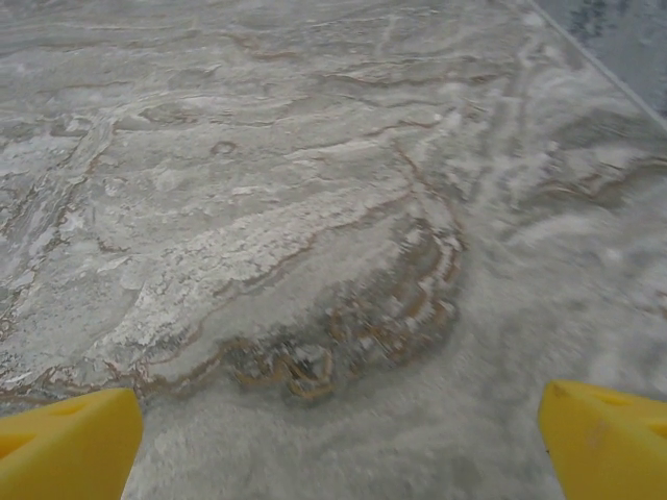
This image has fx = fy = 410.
(1) Determine whether the spot at pixel (179, 361) is positioned at a distance of less than 0.4 meters from the camera. Yes or no?
Solution: Yes.
(2) Compare the depth of the spot at pixel (301, 404) and the spot at pixel (553, 24); which is closer to the camera?
Solution: spot at pixel (301, 404)
(3) how far away is the spot at pixel (157, 252) from the camera in this shot
Measure in m. Digits only.
Solution: 0.195
(4) So how far is the spot at pixel (179, 361) from the spot at pixel (101, 192)? Measure in m. Digits only.
Solution: 0.114
(5) What depth does the camera see the spot at pixel (101, 192) at? Measure in m. Digits only.
Solution: 0.220
